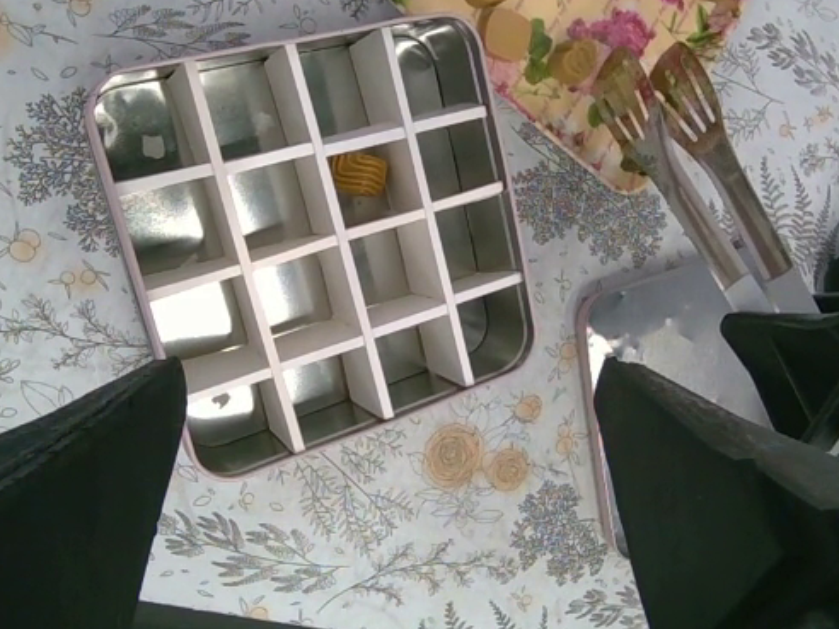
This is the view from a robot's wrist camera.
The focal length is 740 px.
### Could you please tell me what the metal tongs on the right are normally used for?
Picking up and serving food

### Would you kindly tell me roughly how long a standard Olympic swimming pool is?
A standard Olympic swimming pool is 50 metres long.

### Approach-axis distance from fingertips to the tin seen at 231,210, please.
5.9 inches

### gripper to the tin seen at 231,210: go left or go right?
Left

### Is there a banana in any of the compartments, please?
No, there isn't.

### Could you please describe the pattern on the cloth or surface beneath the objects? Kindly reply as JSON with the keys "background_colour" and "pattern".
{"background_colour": "white", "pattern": "floral and leafy"}

